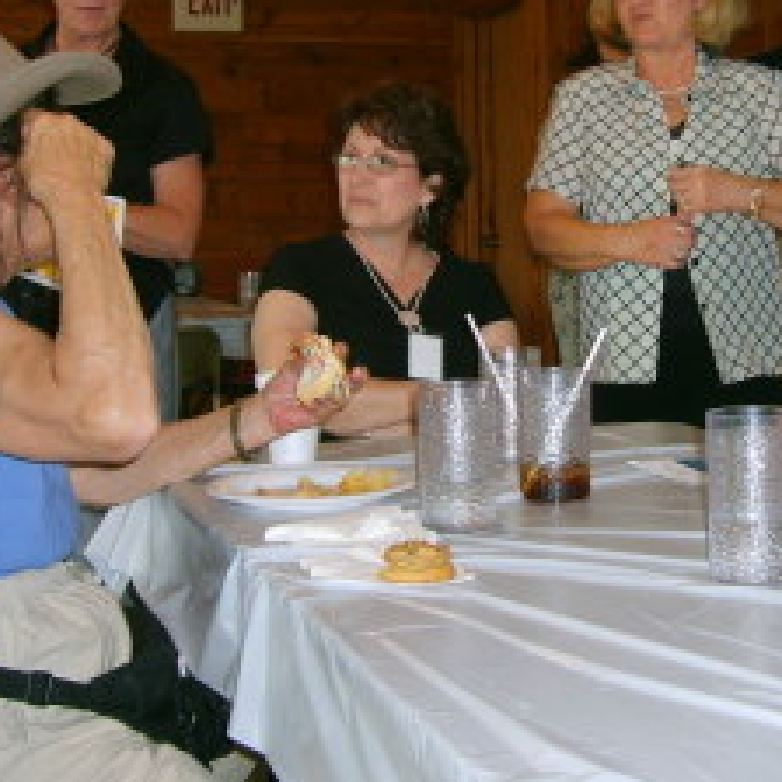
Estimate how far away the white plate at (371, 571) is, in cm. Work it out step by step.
Endpoints: (300, 571), (471, 571)
Actual span ≈ 16.4 cm
Span in the image = 471 - 300 = 171 px
Focal length ≈ 1460 px
Distance = focal length × actual span / span in the image = 1460 × 16.4 / 171 = 140.0 cm
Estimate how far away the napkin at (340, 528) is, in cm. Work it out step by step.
Endpoints: (267, 543), (421, 518)
Actual span ≈ 16.6 cm
Span in the image = √((421 - 267)² + (543 - 518)²) = 156 px
Distance = focal length × actual span / span in the image = 1460 × 16.6 / 156 = 155.4 cm
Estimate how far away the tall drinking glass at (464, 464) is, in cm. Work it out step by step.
Endpoints: (460, 379), (460, 531)
Actual span ≈ 16.7 cm
Span in the image = 531 - 379 = 152 px
Distance = focal length × actual span / span in the image = 1460 × 16.7 / 152 = 160.4 cm
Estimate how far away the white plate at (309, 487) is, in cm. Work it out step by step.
Endpoints: (207, 494), (411, 482)
Actual span ≈ 25.7 cm
Span in the image = √((411 - 207)² + (494 - 482)²) = 204 px
Distance = focal length × actual span / span in the image = 1460 × 25.7 / 204 = 183.9 cm
